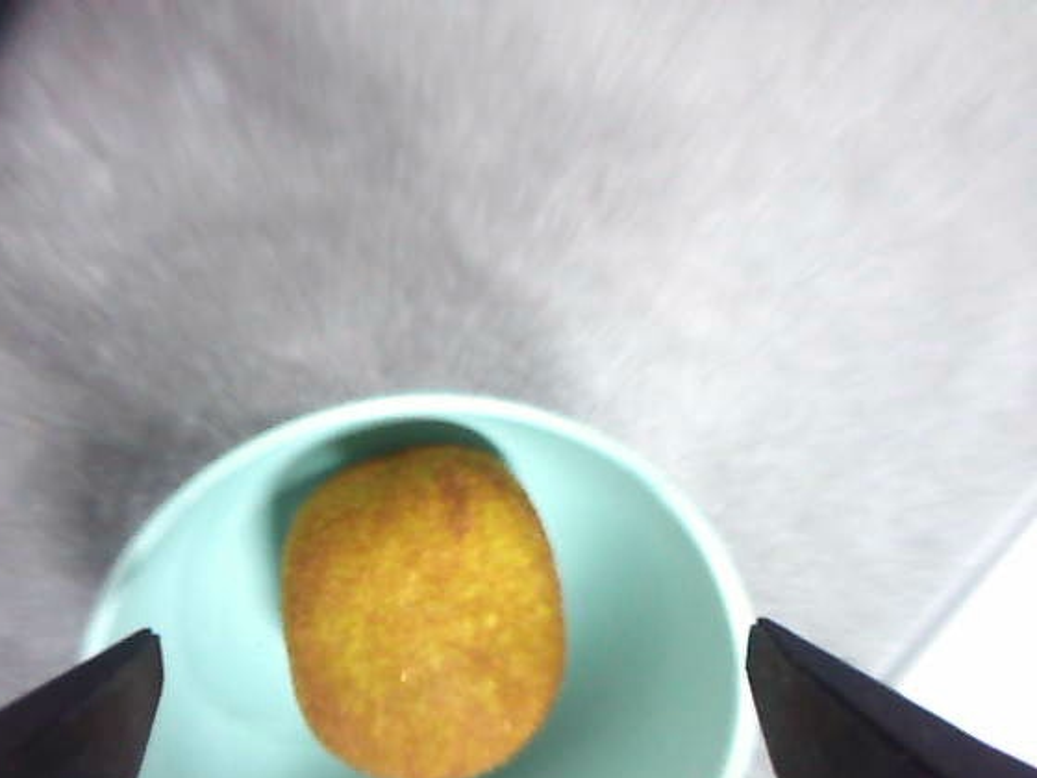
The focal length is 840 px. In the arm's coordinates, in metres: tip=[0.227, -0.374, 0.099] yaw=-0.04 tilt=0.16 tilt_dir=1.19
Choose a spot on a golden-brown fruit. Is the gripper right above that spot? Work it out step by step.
Golden-brown fruit: at (423, 617)
Going straight down, the gripper lands at: (454, 569)
Gap right in the picture ≈ -0.006 m
Gap up in the picture ≈ -0.008 m
Picture right, in the arm's axes = (cos(yaw), sin(yaw)) = (cos(-0.04), sin(-0.04)) = (0.999, -0.040)
Picture up, in the arm's axes = (-sin(yaw), cos(yaw)) = (0.040, 0.999)
Move = gap right · picture right + gap up · picture up = -0.006 · (0.999, -0.040) + (-0.008) · (0.040, 0.999) = (-0.006, -0.008) m
New position = tip + move = (0.227, -0.374) + (-0.006, -0.008) = (0.221, -0.382) m
Length of the move = √((-0.006)² + (-0.008)²) = 0.010 m
Lined up (within 0.02 m)? 0.010 < 0.02, so yes
